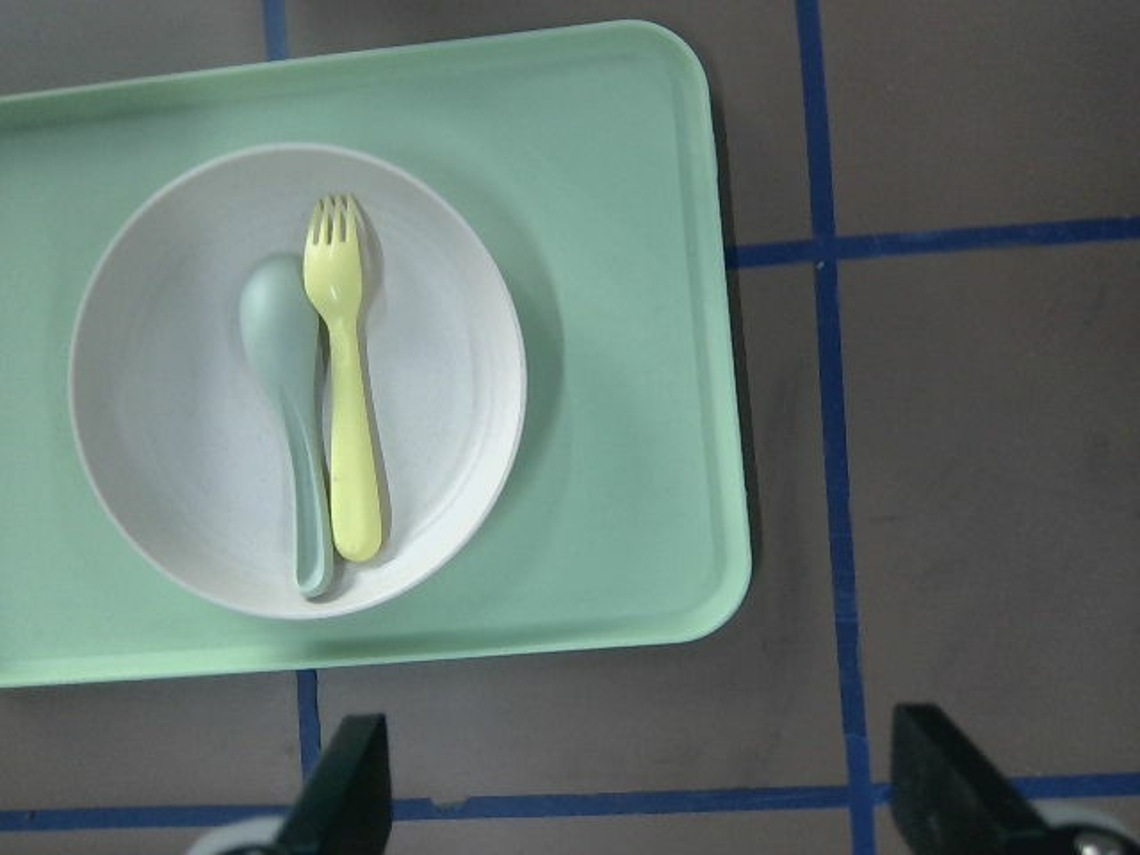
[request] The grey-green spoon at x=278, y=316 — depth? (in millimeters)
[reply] Looks like 353 mm.
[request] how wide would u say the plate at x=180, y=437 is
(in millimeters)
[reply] The plate at x=180, y=437: about 194 mm.
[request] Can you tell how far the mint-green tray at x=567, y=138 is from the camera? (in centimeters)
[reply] It's roughly 36.5 cm from the lens.
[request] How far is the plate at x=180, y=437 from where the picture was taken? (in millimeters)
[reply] About 372 mm.
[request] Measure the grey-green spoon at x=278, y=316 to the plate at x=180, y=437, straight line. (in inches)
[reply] About 3.0 in apart.
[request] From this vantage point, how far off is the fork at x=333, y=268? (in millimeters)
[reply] 351 mm, roughly.
